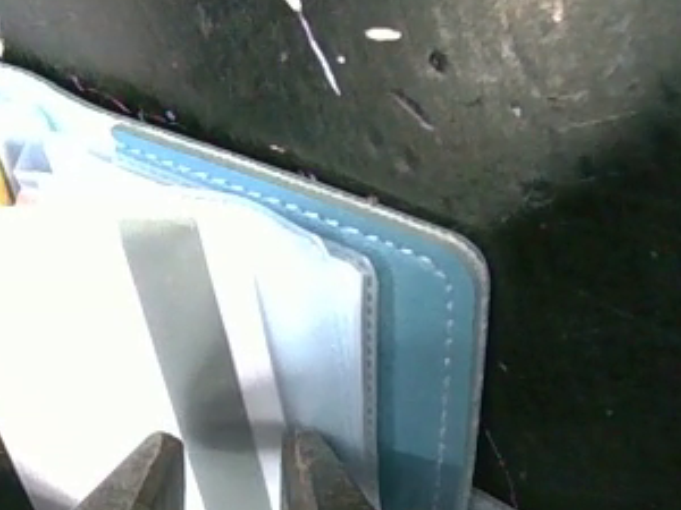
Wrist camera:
(1) Of the point at column 37, row 73 and the point at column 180, row 19, which sits deeper in the scene? Tell me briefly.
Solution: Looks like the point at column 37, row 73.
(2) What's the distance from my viewpoint to the point at column 355, row 411? (in millimetres) Tell me briefly.
Solution: Close to 132 mm.
(3) How far is the point at column 259, row 341 from me, looking through this camera? (in millimetres) Tell me briefly.
Solution: Somewhere near 136 mm.
(4) Measure how far the point at column 355, row 411 and the point at column 37, row 73 are from each other. (in millimetres) Tell me briefly.
Solution: Roughly 72 mm.
